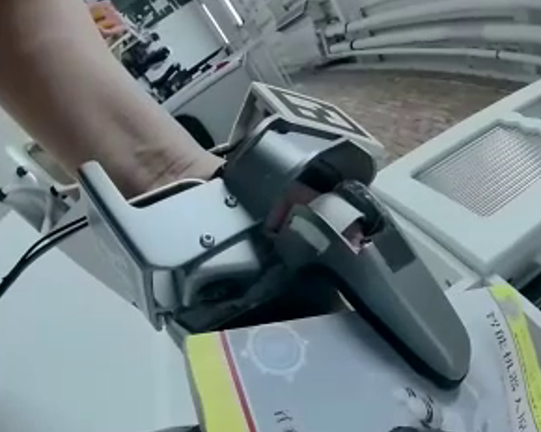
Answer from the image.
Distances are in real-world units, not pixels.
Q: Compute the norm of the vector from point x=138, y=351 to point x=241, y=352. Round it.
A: Approximately 45cm.
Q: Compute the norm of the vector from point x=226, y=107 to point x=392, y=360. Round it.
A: Approximately 251cm.
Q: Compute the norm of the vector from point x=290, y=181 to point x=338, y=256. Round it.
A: Approximately 4cm.
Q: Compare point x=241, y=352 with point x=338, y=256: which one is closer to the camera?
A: Point x=241, y=352 is in front.
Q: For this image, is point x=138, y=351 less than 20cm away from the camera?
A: no
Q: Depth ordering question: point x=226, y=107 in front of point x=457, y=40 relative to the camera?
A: no
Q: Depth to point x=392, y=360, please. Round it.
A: Depth: 11cm.
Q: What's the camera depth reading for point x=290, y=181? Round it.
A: Depth: 13cm.
